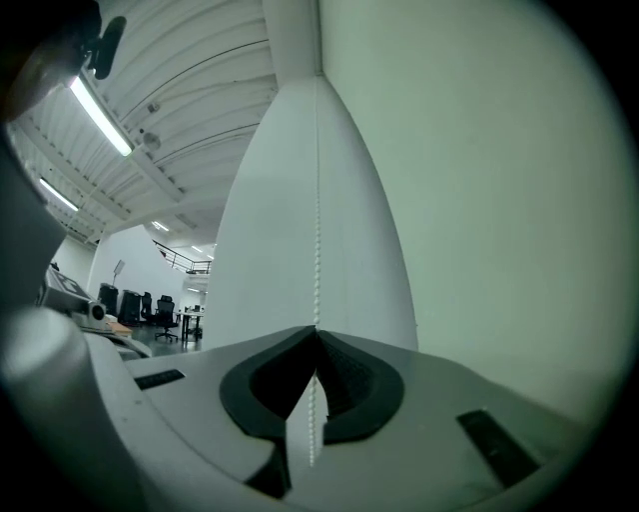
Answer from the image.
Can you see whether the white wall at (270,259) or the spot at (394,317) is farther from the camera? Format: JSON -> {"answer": "white wall at (270,259)"}
